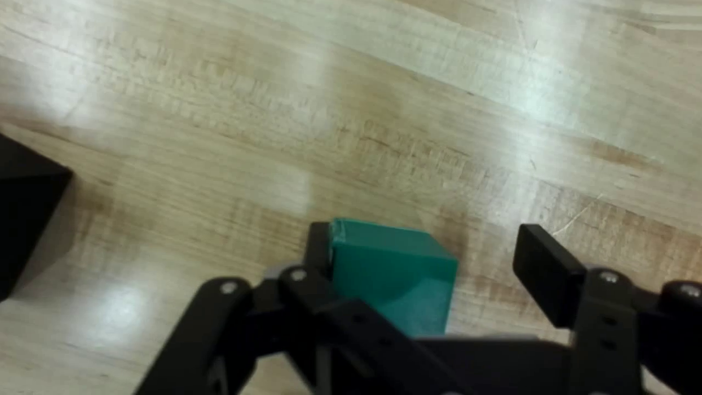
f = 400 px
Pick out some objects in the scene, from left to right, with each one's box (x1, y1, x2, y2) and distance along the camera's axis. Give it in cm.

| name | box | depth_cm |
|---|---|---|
| black box | [0, 135, 72, 301] | 15.4 |
| green box | [330, 218, 458, 337] | 14.8 |

